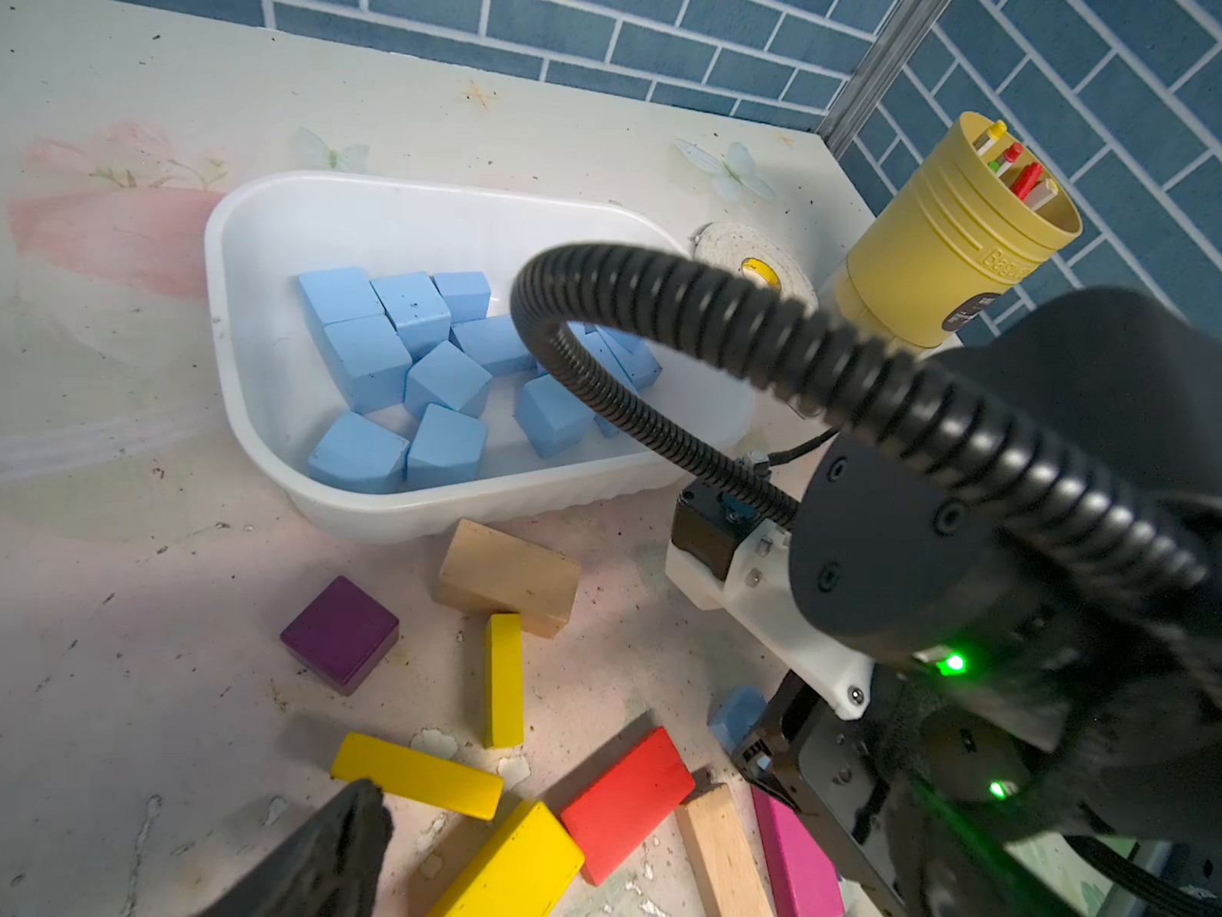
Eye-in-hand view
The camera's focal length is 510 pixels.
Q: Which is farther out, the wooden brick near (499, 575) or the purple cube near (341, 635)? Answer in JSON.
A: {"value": "wooden brick"}
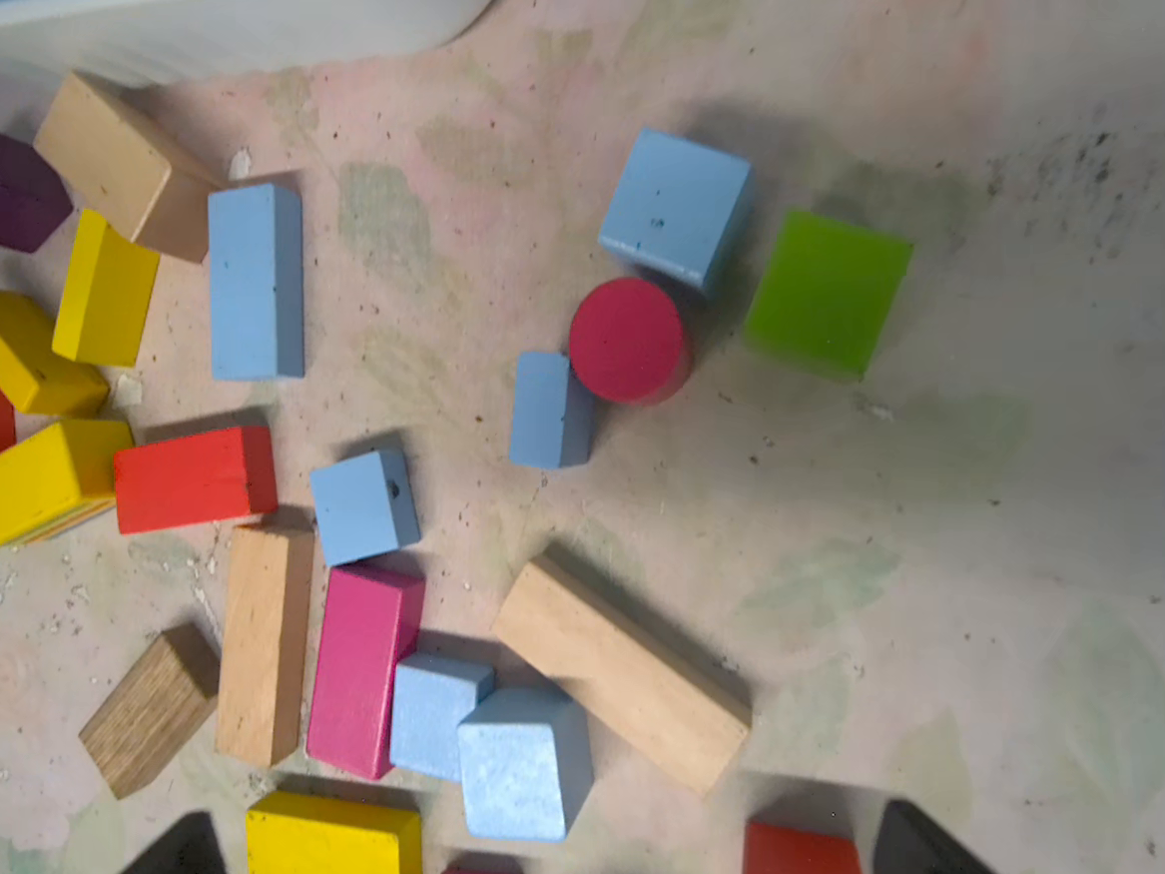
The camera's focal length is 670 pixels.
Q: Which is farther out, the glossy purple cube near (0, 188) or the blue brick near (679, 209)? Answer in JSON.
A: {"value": "glossy purple cube"}
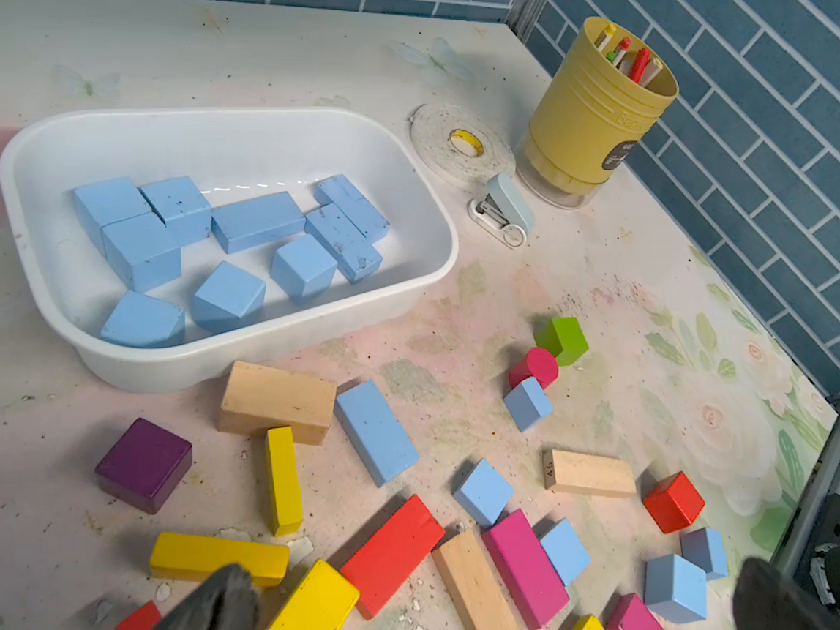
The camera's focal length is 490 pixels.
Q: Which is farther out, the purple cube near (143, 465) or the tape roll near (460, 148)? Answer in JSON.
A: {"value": "tape roll"}
